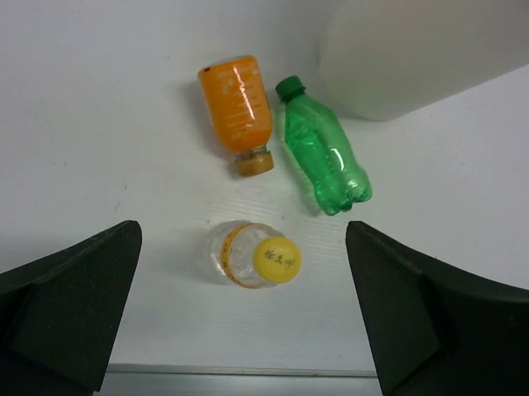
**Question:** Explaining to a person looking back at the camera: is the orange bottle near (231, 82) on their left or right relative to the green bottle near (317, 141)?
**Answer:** Right.

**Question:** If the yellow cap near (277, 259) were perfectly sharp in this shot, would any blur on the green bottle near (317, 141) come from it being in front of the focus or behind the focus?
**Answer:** Behind the focus.

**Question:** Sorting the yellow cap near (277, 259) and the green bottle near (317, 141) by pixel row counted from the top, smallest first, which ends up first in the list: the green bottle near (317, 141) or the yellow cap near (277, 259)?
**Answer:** The green bottle.

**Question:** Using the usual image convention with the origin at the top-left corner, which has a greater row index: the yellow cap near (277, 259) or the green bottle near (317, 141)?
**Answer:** The yellow cap.

